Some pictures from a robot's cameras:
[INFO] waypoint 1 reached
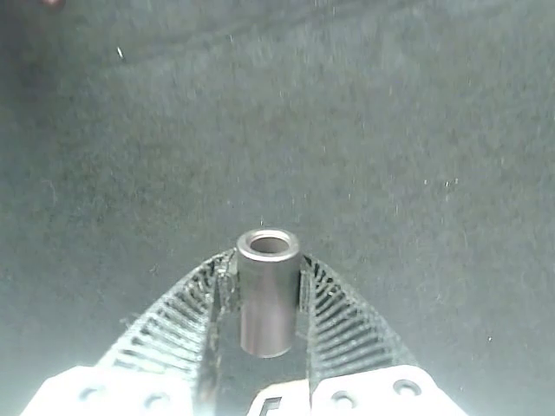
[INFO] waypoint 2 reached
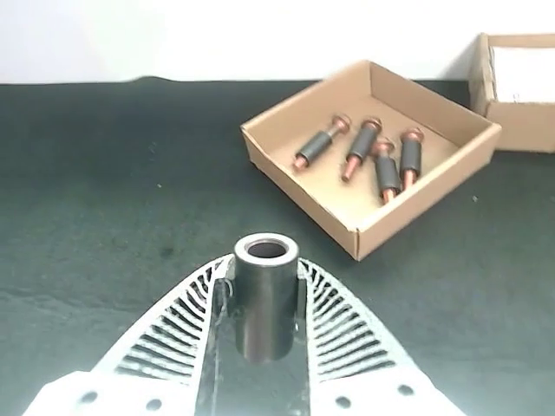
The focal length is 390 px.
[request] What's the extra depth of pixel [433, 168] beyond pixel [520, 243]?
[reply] Pixel [433, 168] is 5.2cm farther back.
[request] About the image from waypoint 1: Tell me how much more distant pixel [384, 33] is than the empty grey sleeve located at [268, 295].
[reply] About 10.4cm.
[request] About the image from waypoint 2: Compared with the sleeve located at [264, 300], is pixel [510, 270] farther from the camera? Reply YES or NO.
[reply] YES
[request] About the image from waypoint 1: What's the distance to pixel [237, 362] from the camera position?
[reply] Pixel [237, 362] sits about 24.1cm away.
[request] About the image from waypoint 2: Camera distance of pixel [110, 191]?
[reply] About 38.9cm.
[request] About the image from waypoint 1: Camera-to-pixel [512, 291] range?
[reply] Somewhere near 22.1cm.
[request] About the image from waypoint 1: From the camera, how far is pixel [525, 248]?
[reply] I'd estimate 21.9cm.
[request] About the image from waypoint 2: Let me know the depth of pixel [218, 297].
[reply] 11.3cm from the camera.
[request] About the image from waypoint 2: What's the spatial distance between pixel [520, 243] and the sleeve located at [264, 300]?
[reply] Just about 24.6cm.
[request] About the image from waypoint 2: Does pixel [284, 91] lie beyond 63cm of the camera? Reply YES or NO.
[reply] NO
